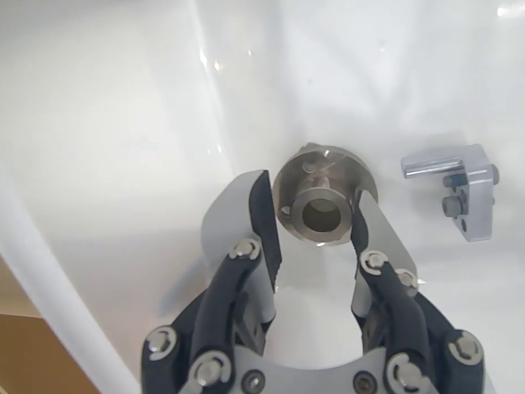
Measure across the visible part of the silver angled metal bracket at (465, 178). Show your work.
Real size: about 2.7 cm
Opposite edges: (441, 203), (487, 157)
Size in pixels = sqrt((487 - 441)^2 + (203 - 157)^2) = 65 px
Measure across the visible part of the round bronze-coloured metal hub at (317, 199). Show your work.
Real size: about 4.7 cm
Opposite edges: (294, 236), (349, 152)
Size in pixels = sqrt((349 - 294)^2 + (236 - 152)^2) = 100 px
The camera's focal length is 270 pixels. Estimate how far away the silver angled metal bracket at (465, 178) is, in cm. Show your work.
Distance from the camera = focal length * real size / size in pixels = 270 * 2.7 / 65 = 11.2 cm
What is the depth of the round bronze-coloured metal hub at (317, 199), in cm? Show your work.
Distance from the camera = focal length * real size / size in pixels = 270 * 4.7 / 100 = 12.7 cm
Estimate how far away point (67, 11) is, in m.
0.069
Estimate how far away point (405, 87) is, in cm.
11.5
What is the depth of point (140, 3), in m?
0.096
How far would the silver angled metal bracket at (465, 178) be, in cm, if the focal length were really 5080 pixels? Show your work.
Distance from the camera = focal length * real size / size in pixels = 5080 * 2.7 / 65 = 211.0 cm
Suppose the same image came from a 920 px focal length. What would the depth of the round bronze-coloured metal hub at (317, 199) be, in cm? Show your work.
Distance from the camera = focal length * real size / size in pixels = 920 * 4.7 / 100 = 43.2 cm
